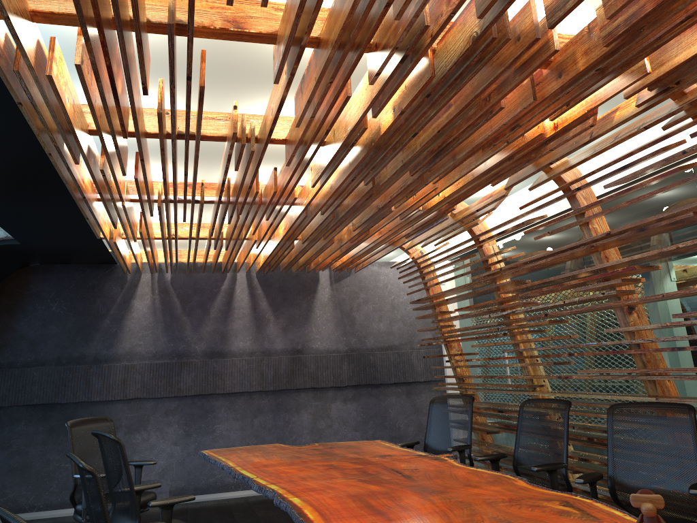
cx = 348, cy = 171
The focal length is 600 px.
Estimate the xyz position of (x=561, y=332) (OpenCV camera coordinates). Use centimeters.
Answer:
(241, 182, 675)

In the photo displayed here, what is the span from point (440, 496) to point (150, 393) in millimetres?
5570

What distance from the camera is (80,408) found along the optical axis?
7.66 meters

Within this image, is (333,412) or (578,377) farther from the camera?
(333,412)

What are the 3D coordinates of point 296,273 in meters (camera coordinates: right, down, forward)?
(-0.78, 1.52, 8.92)

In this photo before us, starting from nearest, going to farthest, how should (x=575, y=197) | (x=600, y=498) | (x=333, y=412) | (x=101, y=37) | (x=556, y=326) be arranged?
(x=101, y=37)
(x=575, y=197)
(x=600, y=498)
(x=556, y=326)
(x=333, y=412)

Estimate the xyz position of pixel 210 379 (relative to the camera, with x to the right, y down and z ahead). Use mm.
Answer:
(-1879, 2831, 8139)

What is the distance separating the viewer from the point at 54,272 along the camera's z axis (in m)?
8.07

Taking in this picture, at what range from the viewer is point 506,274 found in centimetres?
558

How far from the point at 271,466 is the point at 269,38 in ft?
11.8

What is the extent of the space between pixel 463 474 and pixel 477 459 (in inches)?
31.0

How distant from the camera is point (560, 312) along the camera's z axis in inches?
193

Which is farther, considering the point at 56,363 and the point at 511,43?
the point at 56,363

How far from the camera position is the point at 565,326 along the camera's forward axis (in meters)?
6.68

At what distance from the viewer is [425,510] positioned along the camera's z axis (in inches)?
123

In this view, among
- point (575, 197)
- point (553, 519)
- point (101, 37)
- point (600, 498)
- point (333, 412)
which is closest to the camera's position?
point (101, 37)

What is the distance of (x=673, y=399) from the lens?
3966 millimetres

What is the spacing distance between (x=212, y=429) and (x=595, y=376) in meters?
5.31

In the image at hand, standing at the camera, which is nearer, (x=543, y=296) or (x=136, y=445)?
(x=543, y=296)

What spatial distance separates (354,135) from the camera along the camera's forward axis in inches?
149

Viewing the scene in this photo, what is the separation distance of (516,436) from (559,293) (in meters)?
2.29

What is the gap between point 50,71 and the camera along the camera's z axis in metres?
2.79

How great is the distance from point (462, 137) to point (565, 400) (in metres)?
2.37
